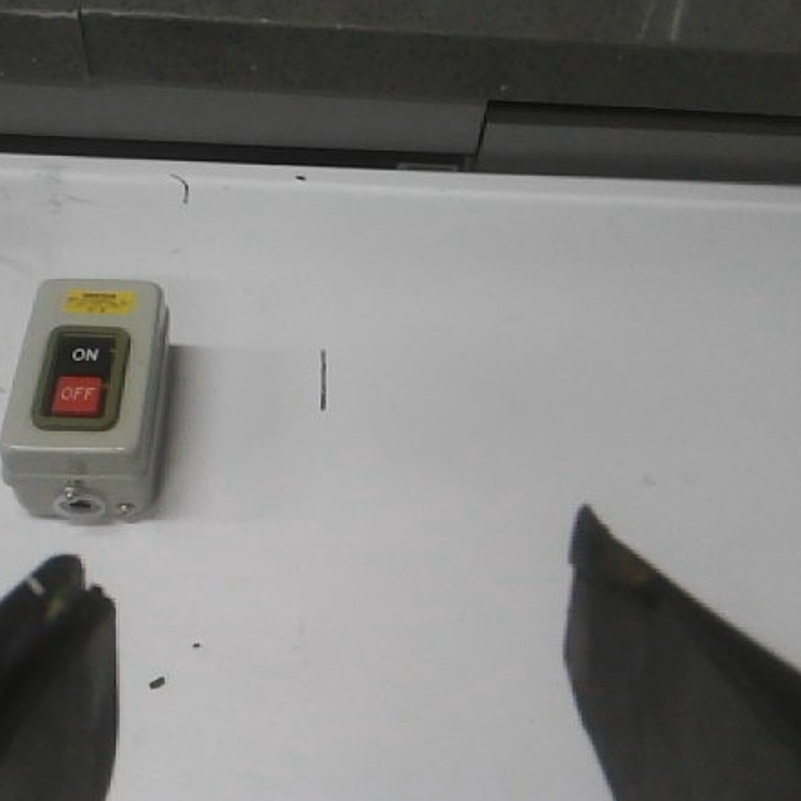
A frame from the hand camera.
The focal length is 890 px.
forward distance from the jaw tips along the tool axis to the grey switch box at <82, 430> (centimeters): 21.7
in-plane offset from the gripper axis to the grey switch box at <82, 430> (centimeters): left: 9.6, down: 7.3
